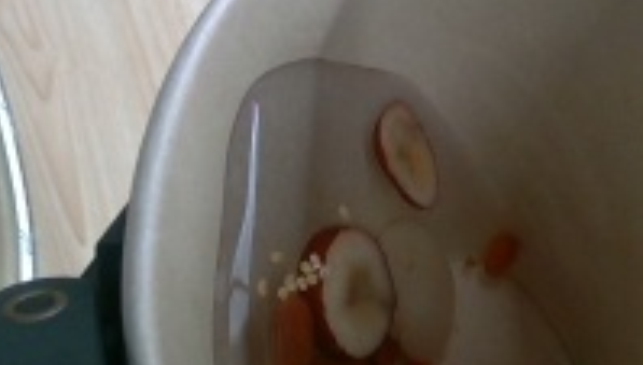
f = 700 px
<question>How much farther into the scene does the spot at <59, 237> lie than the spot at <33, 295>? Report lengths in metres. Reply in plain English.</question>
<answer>By about 0.266 m.</answer>
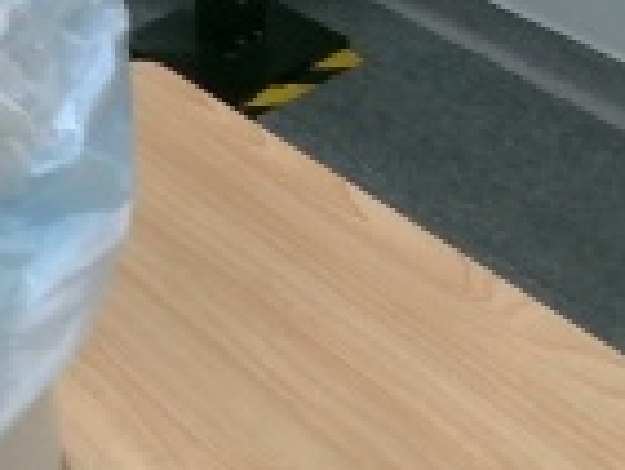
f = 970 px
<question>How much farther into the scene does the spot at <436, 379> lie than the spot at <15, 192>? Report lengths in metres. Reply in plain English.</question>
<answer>By about 0.220 m.</answer>
